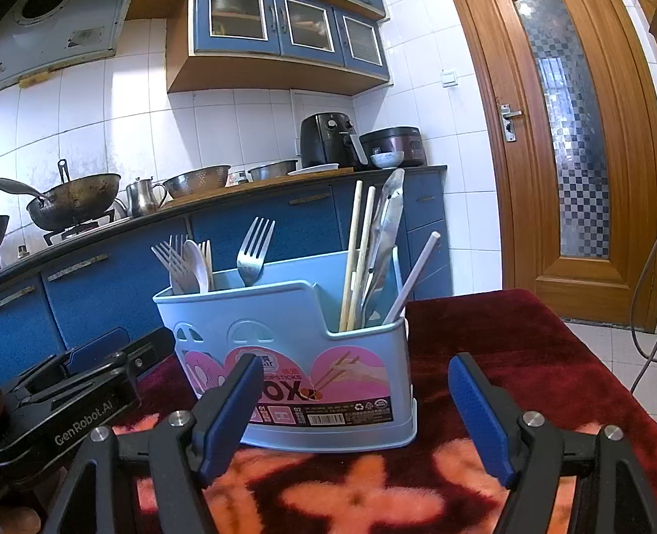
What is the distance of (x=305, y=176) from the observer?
86.4 centimetres

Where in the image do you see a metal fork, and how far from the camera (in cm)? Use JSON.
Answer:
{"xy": [254, 250], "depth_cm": 25.0}

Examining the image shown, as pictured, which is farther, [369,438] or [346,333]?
[369,438]

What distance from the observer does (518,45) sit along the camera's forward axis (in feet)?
3.023

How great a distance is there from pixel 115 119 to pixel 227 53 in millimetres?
498

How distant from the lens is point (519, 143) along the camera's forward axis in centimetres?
111.5

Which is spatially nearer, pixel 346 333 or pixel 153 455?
pixel 153 455

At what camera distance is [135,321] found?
22.86 inches

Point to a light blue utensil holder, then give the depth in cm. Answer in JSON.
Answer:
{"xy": [304, 360], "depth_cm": 18.9}

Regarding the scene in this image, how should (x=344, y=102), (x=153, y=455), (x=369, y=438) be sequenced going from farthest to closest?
(x=344, y=102) > (x=369, y=438) > (x=153, y=455)

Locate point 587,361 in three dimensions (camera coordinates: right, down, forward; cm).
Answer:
(25.5, 9.3, 21.2)

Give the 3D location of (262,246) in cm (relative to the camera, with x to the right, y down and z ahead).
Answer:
(-5.5, -1.7, 25.4)

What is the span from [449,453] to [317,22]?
1578 mm

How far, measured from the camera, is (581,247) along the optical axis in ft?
3.425

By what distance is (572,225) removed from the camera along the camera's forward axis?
105.1cm

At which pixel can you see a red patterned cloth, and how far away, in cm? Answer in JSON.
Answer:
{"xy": [528, 360], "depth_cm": 24.9}

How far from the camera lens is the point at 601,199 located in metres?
0.907

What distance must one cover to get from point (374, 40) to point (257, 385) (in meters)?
1.829

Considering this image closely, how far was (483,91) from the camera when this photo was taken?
1.140 m

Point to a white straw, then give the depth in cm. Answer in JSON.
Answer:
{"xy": [416, 275], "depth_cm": 16.2}

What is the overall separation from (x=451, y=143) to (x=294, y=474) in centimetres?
155.6
